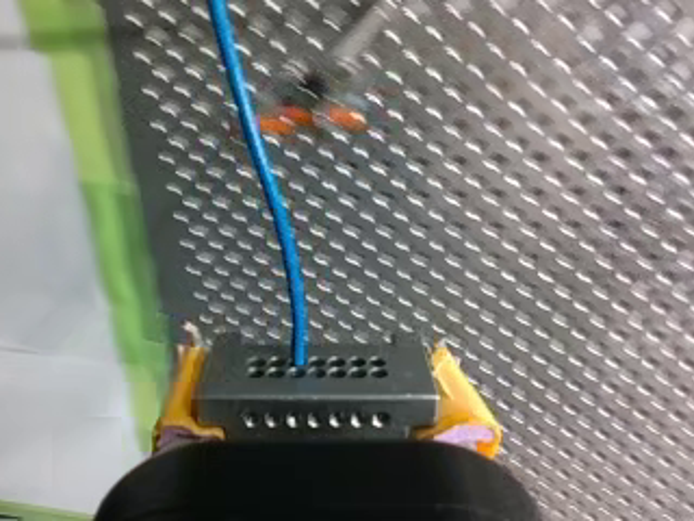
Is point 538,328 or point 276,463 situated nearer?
point 276,463

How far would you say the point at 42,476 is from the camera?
23.37 inches

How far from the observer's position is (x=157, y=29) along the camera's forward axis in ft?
1.157

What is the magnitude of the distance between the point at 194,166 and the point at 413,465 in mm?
335

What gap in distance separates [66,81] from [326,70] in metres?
0.158

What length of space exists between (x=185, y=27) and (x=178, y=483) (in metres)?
0.319

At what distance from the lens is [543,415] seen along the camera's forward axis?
1.410 feet

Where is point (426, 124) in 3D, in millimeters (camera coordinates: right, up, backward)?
(42, 71, -350)

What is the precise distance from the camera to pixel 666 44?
310mm

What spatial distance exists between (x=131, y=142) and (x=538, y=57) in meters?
0.233

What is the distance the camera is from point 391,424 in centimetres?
11.0

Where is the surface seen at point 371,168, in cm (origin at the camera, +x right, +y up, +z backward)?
(1.4, 5.1, -36.7)

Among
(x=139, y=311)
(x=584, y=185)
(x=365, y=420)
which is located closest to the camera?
(x=365, y=420)

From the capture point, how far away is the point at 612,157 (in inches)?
13.36

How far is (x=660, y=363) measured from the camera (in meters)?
0.394

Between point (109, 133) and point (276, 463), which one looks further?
point (109, 133)

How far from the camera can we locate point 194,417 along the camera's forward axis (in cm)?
10.9

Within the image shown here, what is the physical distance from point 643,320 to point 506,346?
77 millimetres

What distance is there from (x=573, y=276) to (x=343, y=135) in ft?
0.496

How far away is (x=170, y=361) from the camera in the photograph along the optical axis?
1.563 feet

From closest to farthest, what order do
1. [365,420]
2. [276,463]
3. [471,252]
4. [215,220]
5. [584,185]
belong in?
[276,463] → [365,420] → [584,185] → [471,252] → [215,220]

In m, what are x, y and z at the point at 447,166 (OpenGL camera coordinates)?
(0.054, 0.051, -0.358)

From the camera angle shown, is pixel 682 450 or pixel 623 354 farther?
pixel 682 450
